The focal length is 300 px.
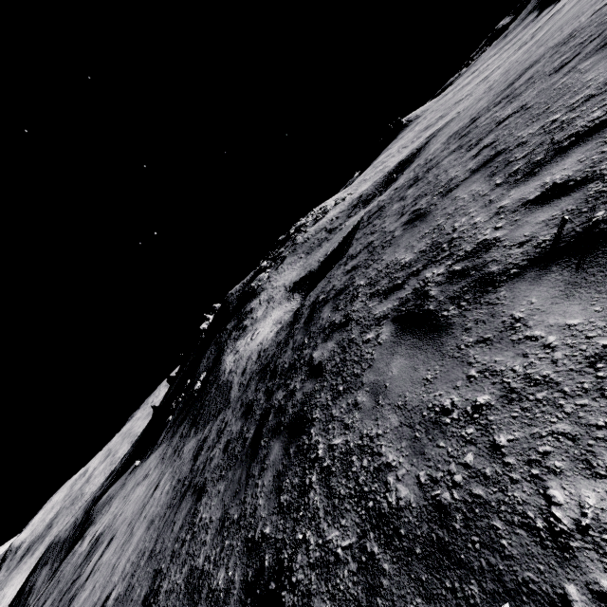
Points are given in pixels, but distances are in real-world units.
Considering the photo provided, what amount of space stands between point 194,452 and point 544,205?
40.9 feet

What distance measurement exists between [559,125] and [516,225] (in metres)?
2.24

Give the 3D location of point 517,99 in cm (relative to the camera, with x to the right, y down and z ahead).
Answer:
(506, -484, 719)

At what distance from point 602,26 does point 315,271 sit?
688 inches

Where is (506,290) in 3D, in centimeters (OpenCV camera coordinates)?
(181, -11, 271)

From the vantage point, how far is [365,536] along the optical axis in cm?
222

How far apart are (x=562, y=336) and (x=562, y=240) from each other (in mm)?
1108

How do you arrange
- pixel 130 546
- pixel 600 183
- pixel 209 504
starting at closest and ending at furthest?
pixel 600 183 → pixel 209 504 → pixel 130 546

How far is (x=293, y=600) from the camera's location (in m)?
2.43

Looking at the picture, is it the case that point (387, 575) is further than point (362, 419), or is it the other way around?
point (362, 419)

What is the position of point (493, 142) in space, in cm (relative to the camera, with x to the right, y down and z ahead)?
(389, -329, 621)

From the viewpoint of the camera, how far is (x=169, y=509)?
869 cm

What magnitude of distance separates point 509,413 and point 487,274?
168 centimetres

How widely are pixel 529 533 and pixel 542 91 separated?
7809 millimetres

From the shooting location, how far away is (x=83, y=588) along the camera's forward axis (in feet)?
34.3

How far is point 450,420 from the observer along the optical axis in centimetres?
221

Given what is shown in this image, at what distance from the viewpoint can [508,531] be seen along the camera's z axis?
1.49 meters

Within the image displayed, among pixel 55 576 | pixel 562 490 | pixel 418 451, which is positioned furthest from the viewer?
pixel 55 576

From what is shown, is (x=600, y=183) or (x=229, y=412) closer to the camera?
(x=600, y=183)

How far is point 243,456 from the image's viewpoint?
240 inches

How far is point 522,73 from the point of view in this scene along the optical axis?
9500 millimetres

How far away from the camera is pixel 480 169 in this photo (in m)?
5.70

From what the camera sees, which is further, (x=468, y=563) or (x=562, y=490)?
(x=468, y=563)
